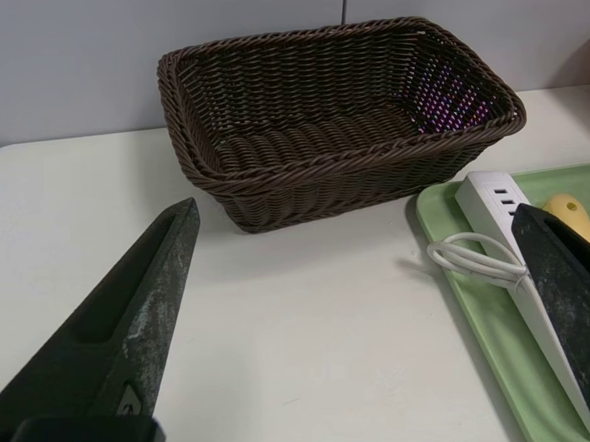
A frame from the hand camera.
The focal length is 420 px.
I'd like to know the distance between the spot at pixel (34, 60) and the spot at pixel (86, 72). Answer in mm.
44

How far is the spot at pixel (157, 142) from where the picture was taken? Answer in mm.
486

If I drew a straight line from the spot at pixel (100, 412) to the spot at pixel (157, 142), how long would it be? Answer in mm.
453

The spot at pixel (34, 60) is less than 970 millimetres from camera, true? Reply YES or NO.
YES

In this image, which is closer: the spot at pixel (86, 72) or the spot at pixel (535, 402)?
spot at pixel (535, 402)

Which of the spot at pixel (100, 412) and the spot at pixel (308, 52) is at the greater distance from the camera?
spot at pixel (308, 52)

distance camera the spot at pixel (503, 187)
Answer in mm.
380

